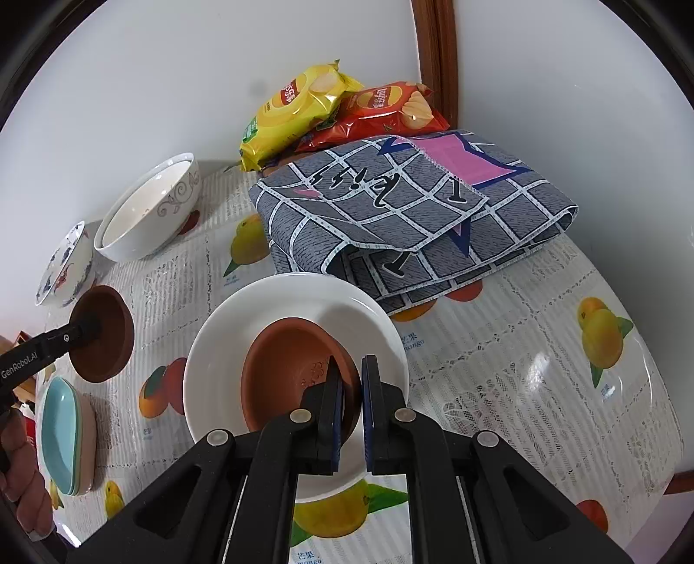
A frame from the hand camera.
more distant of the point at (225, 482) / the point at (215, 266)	The point at (215, 266)
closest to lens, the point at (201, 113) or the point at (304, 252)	The point at (304, 252)
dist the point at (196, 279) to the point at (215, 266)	26 mm
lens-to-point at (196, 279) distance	253 mm
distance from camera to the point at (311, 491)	89 mm
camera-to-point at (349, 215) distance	204 mm
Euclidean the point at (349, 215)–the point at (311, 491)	183 mm
